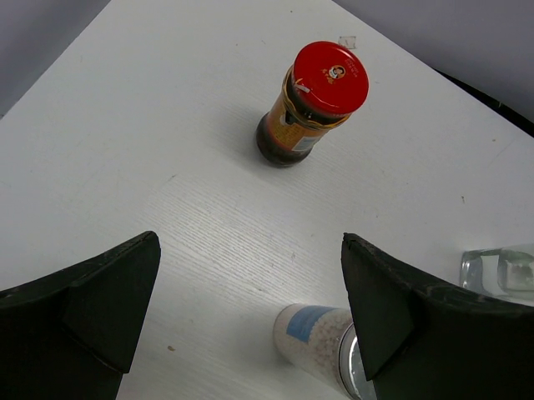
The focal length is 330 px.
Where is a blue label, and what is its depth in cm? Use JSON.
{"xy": [303, 321], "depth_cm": 27.6}
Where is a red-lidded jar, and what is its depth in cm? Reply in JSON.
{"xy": [325, 87], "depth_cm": 25.6}
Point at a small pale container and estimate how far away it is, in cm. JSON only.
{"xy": [315, 337], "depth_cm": 24.0}
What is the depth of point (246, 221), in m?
0.354
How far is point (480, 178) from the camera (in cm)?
45.6
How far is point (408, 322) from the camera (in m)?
0.080
